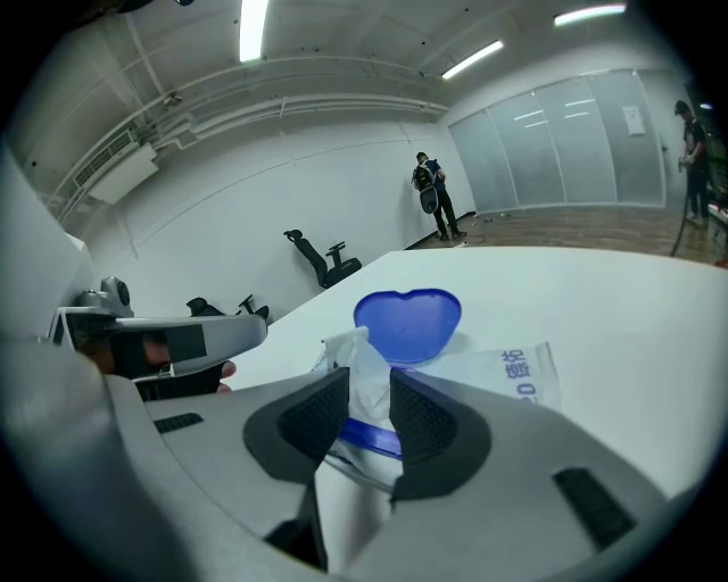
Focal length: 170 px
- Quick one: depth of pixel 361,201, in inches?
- The camera is 100.5 in from pixel 361,201.
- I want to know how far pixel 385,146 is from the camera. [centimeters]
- That's 257.8 cm.
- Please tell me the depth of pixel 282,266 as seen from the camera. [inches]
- About 87.0 in from the camera.
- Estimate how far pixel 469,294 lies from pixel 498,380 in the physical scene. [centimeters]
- ~13.4 cm
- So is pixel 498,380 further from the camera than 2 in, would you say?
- Yes.
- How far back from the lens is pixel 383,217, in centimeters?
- Its depth is about 276.9 cm.
